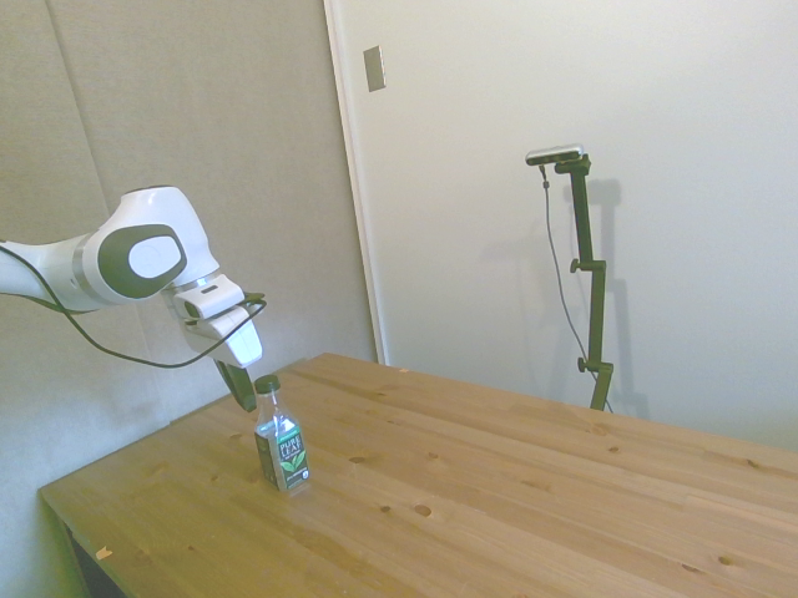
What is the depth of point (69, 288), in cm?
58.4
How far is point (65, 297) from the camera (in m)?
0.60
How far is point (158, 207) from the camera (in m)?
0.62
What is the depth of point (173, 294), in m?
0.66
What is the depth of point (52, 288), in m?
0.59
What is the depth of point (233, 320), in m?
0.64
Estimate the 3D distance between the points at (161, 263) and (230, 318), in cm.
10.7
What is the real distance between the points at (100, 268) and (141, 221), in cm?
8.1
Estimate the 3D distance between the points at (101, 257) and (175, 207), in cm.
12.3
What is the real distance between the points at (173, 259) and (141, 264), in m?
0.04
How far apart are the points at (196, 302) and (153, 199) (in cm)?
13.9
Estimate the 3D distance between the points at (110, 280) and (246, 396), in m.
0.27
